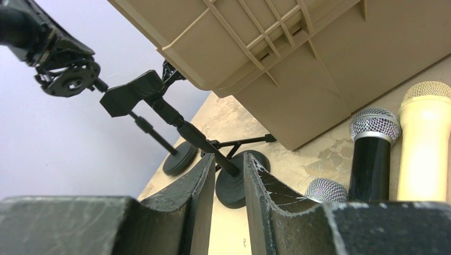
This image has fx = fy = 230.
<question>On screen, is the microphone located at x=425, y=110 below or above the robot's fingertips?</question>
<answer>In the image, the microphone located at x=425, y=110 is above the robot's fingertips.</answer>
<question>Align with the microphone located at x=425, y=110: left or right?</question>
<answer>Confirmed: right.</answer>
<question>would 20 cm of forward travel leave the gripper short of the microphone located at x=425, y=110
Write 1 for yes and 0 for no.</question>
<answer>0</answer>
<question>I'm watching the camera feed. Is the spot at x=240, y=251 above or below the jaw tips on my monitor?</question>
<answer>The spot at x=240, y=251 appears below the jaw tips in the picture.</answer>
